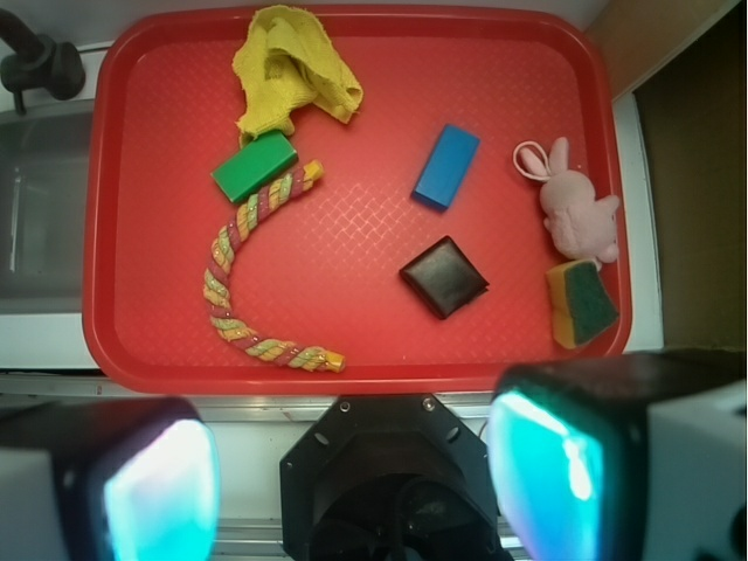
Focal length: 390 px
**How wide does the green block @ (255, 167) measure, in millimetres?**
I'd say 30 mm.

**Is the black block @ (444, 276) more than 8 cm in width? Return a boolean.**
False

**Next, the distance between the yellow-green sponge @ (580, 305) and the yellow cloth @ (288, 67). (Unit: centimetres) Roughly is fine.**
Approximately 27 cm.

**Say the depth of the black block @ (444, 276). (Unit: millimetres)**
It's about 274 mm away.

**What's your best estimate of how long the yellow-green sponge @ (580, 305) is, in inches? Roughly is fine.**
close to 2 in

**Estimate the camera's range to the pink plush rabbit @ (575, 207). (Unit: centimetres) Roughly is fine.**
It's 27 cm away.

